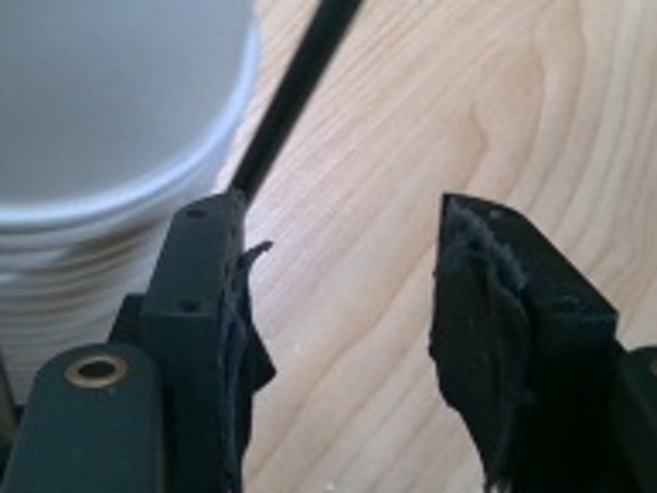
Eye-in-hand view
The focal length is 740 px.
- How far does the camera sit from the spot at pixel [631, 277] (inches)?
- 10.1 inches
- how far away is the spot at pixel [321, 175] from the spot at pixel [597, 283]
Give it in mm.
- 98 millimetres
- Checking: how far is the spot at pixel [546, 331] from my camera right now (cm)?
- 7.7 centimetres
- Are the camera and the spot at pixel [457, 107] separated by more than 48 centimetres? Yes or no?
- No
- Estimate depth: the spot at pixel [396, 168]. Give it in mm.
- 245 millimetres
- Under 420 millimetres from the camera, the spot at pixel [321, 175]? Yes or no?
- Yes
